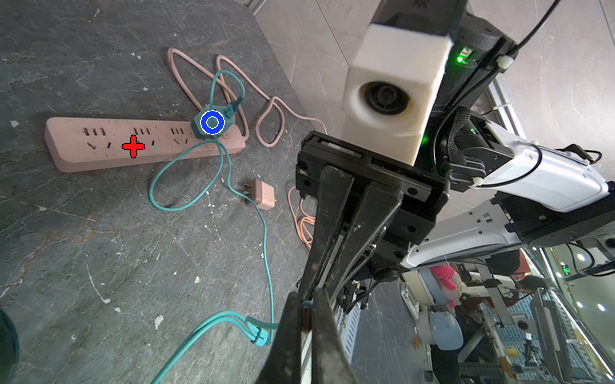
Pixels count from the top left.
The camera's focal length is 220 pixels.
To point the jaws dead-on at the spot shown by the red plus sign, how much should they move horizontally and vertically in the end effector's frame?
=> Left 19.2 centimeters and up 1.5 centimeters.
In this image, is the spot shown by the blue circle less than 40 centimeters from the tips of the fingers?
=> Yes.
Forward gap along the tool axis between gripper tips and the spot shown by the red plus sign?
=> 16.7 centimeters.
